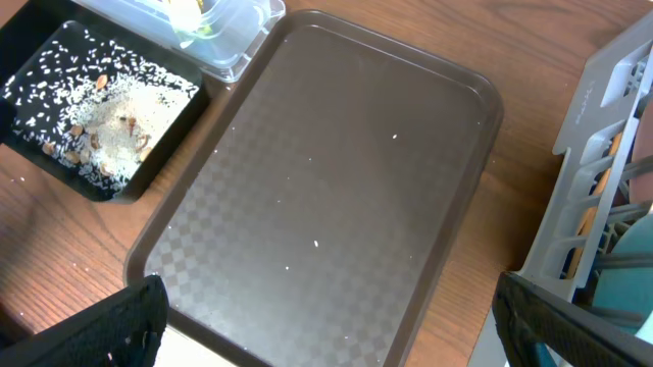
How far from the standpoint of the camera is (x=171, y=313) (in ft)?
1.121

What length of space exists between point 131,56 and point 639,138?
1.927ft

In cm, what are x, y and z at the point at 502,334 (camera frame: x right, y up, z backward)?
(5.0, -4.3, -9.1)

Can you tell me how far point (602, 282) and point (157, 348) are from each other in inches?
14.65

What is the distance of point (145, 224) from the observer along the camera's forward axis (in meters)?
0.370

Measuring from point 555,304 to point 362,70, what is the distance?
1.254 ft

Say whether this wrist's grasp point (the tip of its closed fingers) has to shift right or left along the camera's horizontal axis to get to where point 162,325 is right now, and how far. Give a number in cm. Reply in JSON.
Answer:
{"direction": "left", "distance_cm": 4.6}

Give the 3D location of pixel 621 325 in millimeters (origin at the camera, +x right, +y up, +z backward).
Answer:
(233, -112, -257)

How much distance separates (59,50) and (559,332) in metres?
0.584

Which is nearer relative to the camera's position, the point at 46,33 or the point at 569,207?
the point at 569,207

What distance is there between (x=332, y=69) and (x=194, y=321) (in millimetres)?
330

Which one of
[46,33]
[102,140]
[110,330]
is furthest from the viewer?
[46,33]

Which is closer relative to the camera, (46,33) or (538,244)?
(538,244)

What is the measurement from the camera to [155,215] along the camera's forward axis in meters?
0.368

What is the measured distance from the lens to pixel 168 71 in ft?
1.387

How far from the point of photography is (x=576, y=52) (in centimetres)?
41.9

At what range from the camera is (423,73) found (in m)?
0.412

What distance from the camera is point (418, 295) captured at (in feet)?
1.116

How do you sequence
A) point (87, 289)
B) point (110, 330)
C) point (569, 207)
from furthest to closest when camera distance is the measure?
point (87, 289)
point (569, 207)
point (110, 330)

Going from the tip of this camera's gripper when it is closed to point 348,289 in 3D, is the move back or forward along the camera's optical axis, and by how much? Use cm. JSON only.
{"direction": "forward", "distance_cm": 24.9}

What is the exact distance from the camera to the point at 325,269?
13.77 inches

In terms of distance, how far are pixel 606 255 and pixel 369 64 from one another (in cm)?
32.3

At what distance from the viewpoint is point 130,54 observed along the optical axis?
43.2cm

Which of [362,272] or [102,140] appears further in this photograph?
[102,140]

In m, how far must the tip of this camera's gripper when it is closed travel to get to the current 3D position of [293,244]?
0.267

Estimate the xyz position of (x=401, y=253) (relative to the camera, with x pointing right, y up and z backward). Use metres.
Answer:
(0.083, -0.076, -0.352)

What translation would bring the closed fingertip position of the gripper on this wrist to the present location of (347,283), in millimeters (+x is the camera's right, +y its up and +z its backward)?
(25, -72, -250)
